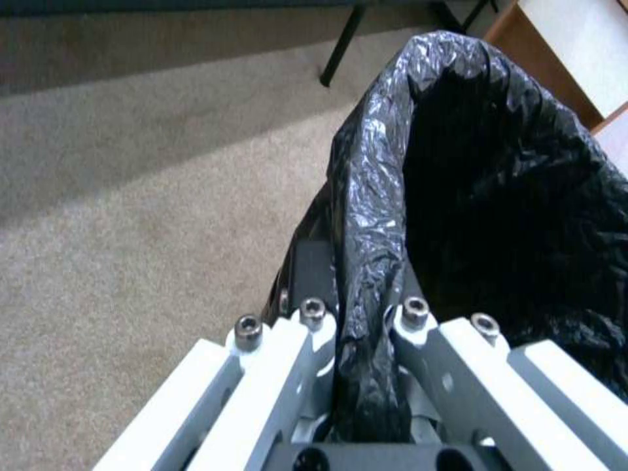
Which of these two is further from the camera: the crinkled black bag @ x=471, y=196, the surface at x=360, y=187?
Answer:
crinkled black bag @ x=471, y=196
